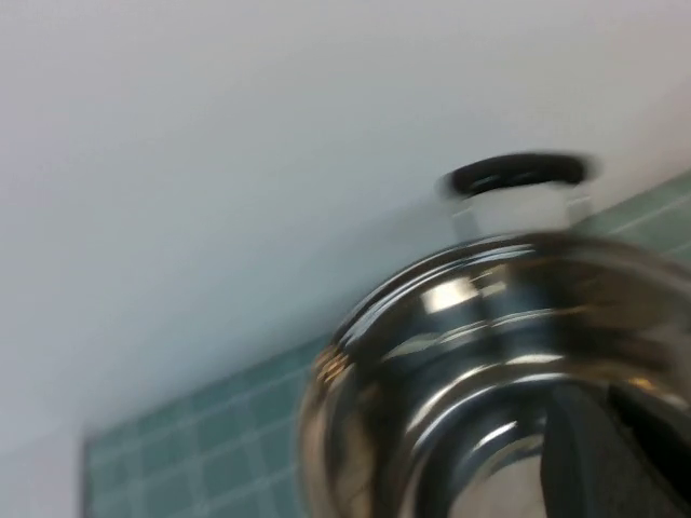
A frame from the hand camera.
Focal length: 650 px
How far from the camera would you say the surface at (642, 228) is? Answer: 22.3 inches
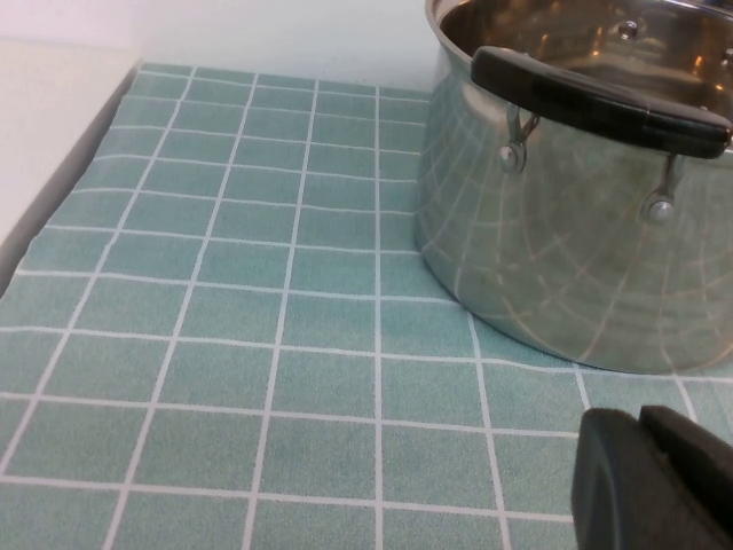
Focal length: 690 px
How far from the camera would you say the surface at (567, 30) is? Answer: 17.8 inches
